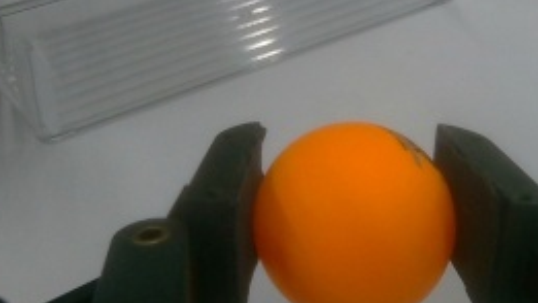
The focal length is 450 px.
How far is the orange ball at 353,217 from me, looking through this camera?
~7.5 centimeters
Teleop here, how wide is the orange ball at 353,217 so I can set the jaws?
~3.7 centimeters
